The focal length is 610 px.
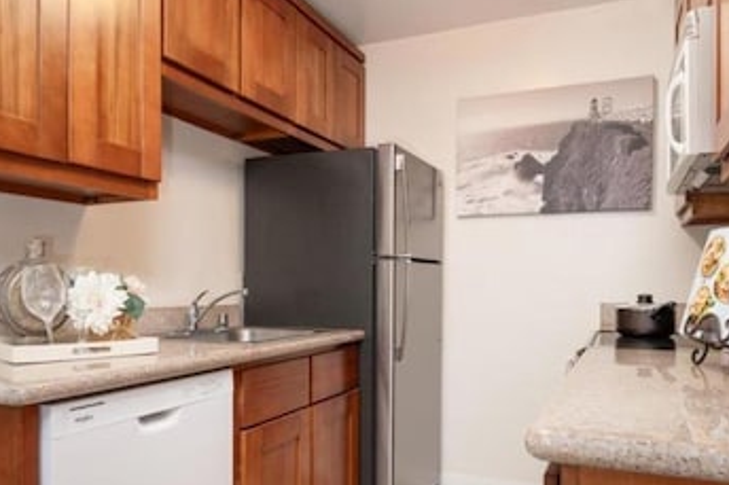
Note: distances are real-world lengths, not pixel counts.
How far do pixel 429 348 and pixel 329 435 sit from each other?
787mm

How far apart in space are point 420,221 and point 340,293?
0.53 m

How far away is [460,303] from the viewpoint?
3091 mm

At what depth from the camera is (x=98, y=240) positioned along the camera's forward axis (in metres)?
2.08

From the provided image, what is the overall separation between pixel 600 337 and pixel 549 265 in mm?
800

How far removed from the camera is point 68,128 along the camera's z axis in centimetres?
159

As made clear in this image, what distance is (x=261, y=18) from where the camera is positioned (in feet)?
8.01

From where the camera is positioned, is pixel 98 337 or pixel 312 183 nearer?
pixel 98 337

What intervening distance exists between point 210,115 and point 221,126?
6.5 inches

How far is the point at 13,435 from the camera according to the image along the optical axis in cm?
113

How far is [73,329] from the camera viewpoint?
1636 millimetres

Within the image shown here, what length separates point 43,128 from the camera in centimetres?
152

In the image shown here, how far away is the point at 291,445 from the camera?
203cm

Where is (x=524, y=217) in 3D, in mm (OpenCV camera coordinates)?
(783, -115, 2987)

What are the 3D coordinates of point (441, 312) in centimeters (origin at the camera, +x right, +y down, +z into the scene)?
(40, 37, 309)

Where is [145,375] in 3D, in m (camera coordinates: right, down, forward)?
(-0.51, 0.31, 1.38)

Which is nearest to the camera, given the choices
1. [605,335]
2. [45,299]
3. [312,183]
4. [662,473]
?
[662,473]

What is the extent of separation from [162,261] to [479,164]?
1.61 metres

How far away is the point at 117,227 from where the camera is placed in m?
2.17

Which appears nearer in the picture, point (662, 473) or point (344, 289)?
point (662, 473)

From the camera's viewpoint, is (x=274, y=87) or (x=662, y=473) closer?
(x=662, y=473)

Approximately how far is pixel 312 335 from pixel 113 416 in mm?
1093

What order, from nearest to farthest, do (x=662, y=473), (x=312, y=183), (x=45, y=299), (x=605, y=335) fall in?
(x=662, y=473) → (x=45, y=299) → (x=605, y=335) → (x=312, y=183)
